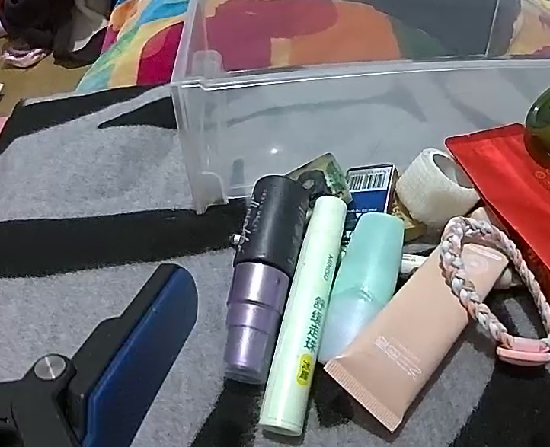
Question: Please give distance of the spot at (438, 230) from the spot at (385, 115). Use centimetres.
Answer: Around 6.4cm.

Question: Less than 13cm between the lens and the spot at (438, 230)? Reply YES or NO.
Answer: NO.

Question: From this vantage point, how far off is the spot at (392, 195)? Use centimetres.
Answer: Around 22.5cm.

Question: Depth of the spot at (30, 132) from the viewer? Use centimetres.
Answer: Around 31.2cm.

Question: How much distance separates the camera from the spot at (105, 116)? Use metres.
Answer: Around 0.317m.

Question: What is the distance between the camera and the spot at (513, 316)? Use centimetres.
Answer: Around 18.5cm.

